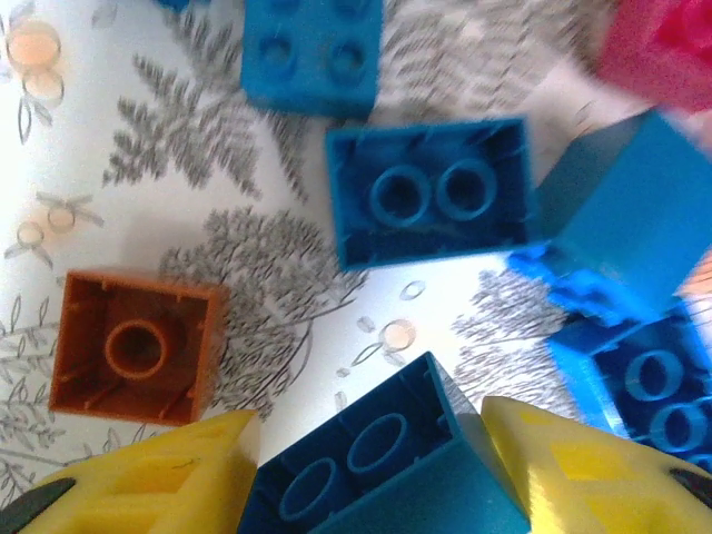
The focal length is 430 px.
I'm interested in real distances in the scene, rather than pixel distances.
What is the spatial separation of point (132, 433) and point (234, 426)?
5.6 cm

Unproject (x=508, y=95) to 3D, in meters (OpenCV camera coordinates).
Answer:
(0.043, -0.050, 0.124)

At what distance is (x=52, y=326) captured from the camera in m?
0.114

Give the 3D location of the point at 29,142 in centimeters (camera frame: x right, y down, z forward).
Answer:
(-8.6, -3.2, 11.1)

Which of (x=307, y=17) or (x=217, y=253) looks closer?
(x=307, y=17)

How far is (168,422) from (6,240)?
6.5 cm

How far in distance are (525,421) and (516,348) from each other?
51 millimetres

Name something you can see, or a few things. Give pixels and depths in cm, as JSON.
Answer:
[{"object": "orange-brown square lego brick", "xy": [136, 347], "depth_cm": 11.2}, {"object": "blurred bright pink brick", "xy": [668, 50], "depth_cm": 10.3}, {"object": "flower-printed tablecloth", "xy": [111, 145], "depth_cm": 11.3}, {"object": "blue rectangular plastic lego brick", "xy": [384, 462], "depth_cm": 7.5}]

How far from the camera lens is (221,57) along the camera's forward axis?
0.115m

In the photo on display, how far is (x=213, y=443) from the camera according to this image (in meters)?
0.075

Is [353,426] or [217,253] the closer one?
[353,426]

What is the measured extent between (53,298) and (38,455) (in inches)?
1.69

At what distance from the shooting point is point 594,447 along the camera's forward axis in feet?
0.231

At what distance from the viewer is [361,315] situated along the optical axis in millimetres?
123

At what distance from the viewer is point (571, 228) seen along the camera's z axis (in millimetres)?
95

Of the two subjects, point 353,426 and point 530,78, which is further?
point 530,78

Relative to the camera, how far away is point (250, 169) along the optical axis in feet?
0.386

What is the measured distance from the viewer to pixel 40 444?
0.380ft
